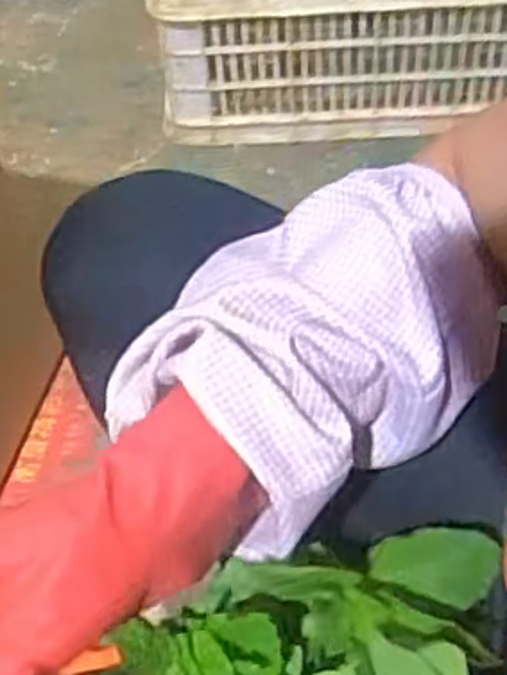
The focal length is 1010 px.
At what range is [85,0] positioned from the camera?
1.299m

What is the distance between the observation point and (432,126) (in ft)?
3.698

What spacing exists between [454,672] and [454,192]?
187 mm

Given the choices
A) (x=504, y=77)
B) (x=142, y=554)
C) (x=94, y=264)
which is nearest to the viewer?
(x=142, y=554)

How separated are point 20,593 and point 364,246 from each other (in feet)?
0.615

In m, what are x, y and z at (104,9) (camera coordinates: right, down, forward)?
(-0.190, -0.418, 1.291)

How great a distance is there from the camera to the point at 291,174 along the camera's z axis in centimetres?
110.6

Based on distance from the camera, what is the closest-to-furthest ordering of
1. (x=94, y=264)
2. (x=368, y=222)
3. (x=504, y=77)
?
(x=368, y=222) < (x=94, y=264) < (x=504, y=77)

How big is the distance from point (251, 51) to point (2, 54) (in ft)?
1.196

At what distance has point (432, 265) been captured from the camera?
1.325 ft

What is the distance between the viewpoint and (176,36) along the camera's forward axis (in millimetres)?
1041

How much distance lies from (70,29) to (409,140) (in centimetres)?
45.7

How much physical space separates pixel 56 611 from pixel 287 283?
15.0cm

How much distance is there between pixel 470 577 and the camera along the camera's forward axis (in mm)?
432

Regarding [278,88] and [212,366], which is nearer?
[212,366]

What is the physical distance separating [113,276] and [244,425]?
179mm

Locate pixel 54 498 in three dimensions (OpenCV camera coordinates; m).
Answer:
(-0.071, 0.058, 0.361)

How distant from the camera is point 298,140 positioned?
3.670 feet

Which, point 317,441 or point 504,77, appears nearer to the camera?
point 317,441

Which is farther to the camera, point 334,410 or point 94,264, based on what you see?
point 94,264

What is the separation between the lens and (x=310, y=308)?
0.389 m

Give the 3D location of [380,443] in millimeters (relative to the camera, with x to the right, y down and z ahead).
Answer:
(56, 47, 446)

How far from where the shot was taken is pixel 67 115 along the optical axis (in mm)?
1182
